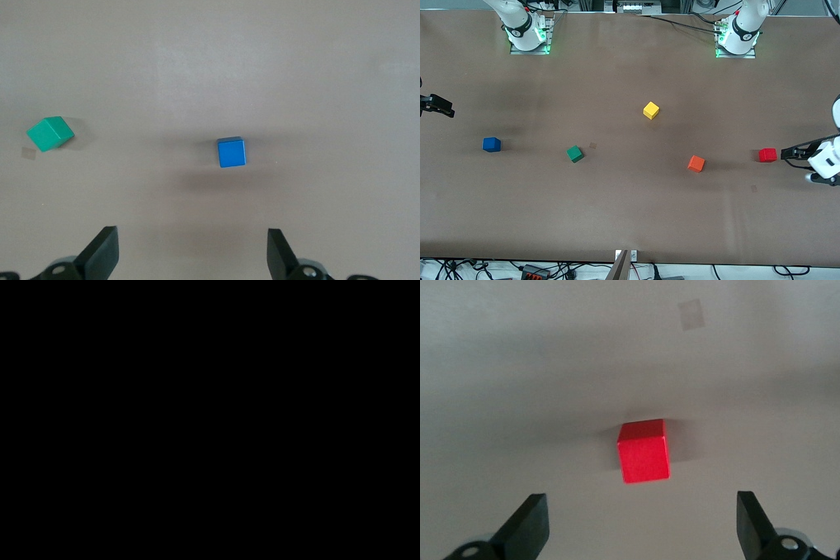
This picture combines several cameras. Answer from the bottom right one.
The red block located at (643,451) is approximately 5.1 centimeters in width.
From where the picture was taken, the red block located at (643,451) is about 32.3 centimeters away.
